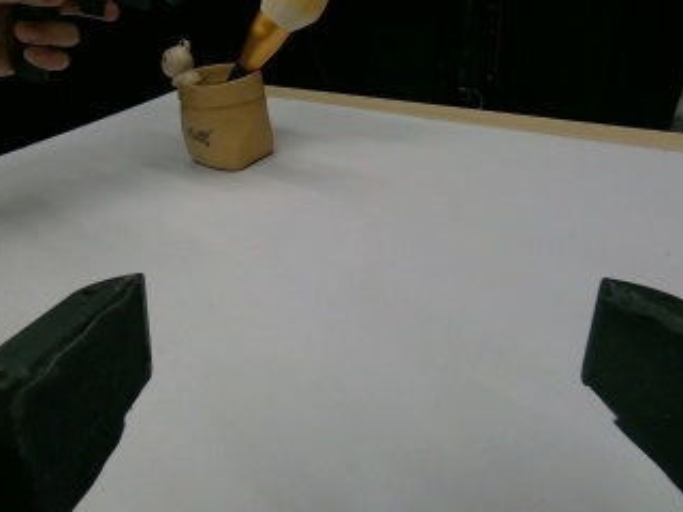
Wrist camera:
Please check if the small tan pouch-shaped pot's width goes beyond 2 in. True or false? True
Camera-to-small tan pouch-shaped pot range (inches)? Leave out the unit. 15.7
